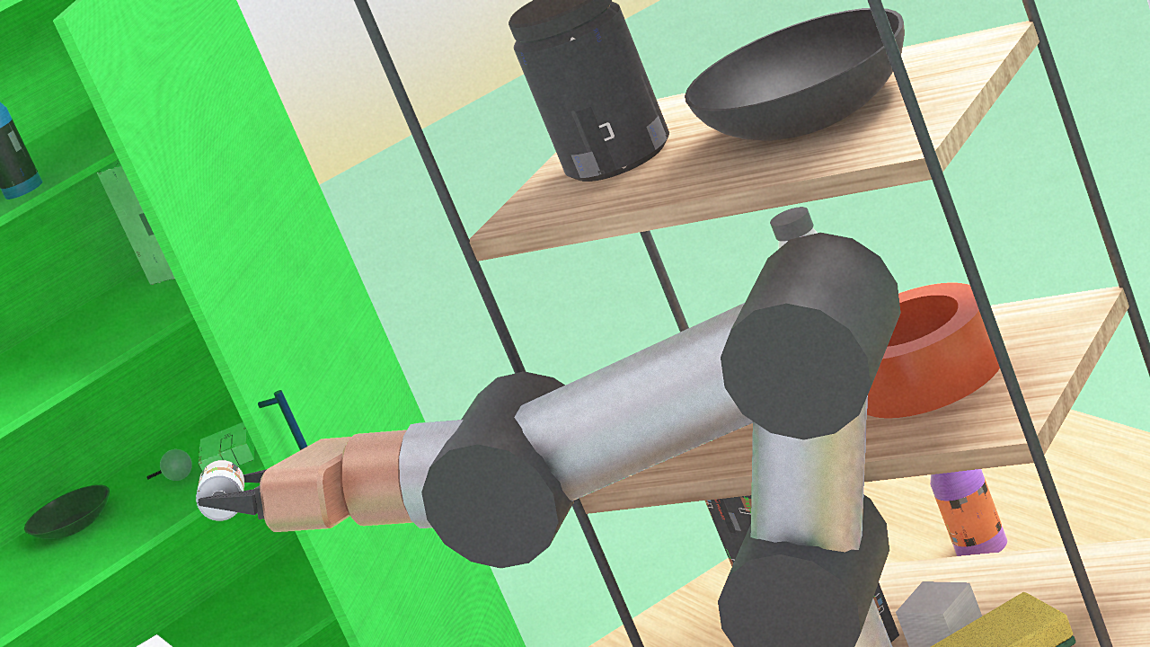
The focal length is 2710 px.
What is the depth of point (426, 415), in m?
4.906
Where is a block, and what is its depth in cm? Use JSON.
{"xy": [937, 612], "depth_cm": 202.6}
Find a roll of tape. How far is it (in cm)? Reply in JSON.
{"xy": [933, 353], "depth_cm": 191.1}
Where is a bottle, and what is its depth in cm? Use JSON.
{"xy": [968, 512], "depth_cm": 218.0}
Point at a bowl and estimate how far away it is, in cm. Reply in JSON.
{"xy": [794, 71], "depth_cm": 196.6}
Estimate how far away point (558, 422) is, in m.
1.830
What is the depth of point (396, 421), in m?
3.636
